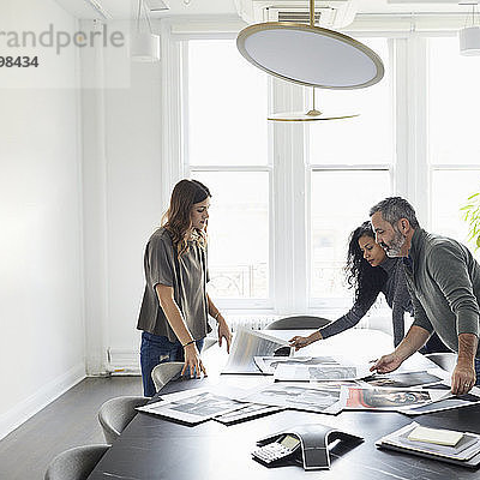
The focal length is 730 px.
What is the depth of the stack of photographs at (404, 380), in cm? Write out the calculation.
Endpoints: (364, 379), (444, 379)
Physical span ≈ 31.4 cm
Span in the image = 444 - 364 = 80 px
Distance = focal length · physical span / span in the image = 730 · 31.4 / 80 = 286.5 cm
